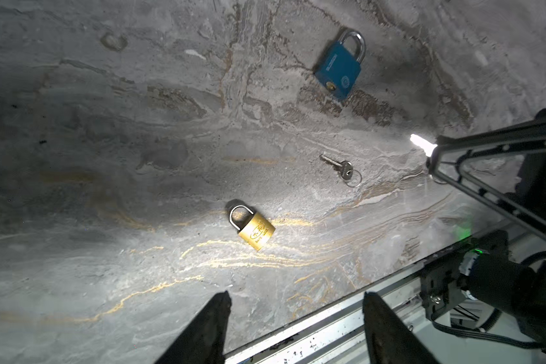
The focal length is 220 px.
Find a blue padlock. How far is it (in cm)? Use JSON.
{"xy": [338, 72], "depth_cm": 20.5}
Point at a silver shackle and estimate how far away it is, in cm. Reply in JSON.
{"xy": [348, 33], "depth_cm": 21.8}
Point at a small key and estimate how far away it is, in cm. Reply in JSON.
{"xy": [344, 166], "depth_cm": 23.1}
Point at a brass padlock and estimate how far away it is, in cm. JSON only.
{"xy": [258, 231], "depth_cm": 19.0}
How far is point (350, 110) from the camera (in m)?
0.231
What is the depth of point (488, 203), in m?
0.125
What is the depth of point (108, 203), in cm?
15.6
